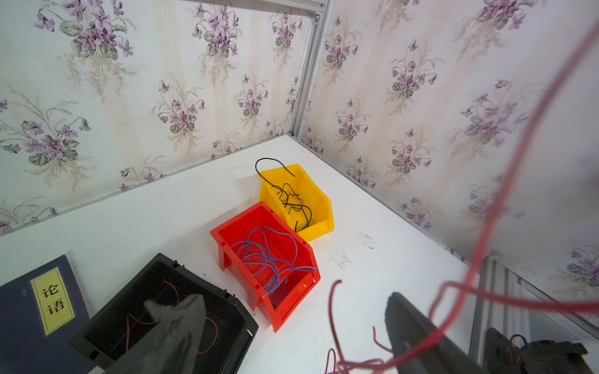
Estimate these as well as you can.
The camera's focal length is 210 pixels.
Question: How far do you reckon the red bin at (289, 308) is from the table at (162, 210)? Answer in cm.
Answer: About 33.4 centimetres apart.

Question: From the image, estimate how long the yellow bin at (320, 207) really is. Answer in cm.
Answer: Around 19.5 centimetres long.

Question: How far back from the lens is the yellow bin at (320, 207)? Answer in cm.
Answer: Looks like 50.7 centimetres.

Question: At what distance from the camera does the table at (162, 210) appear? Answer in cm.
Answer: Maybe 46.1 centimetres.

